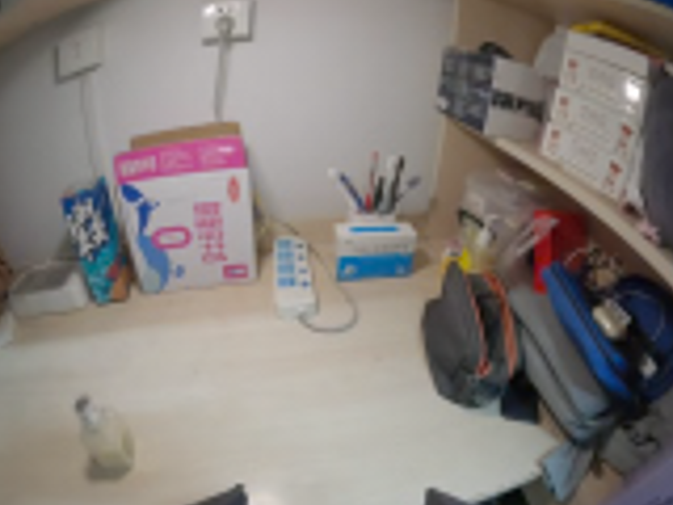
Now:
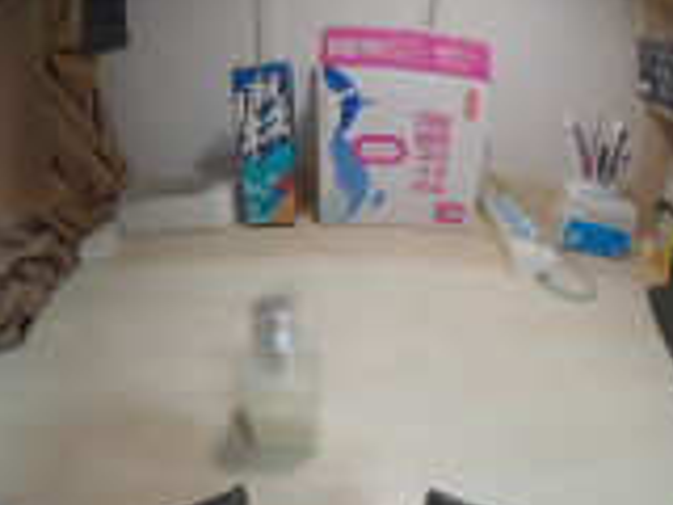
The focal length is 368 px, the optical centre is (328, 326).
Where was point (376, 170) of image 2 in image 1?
[173, 252]
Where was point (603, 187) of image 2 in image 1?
[383, 216]
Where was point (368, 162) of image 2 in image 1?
[166, 247]
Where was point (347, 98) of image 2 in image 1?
[140, 206]
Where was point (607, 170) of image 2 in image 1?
[387, 200]
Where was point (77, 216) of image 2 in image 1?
out of view
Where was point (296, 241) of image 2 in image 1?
[127, 315]
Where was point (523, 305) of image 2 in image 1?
[279, 346]
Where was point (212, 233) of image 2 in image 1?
[75, 313]
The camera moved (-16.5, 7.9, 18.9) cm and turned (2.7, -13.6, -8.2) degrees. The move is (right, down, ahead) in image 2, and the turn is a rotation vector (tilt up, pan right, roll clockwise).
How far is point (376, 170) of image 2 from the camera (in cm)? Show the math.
Same point in image 1: (173, 252)
Lens distortion: too large to triangulate
Depth ≈ 44.6 cm
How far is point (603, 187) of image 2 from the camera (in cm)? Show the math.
Same point in image 1: (383, 216)
Lens distortion: too large to triangulate
Depth ≈ 43.1 cm
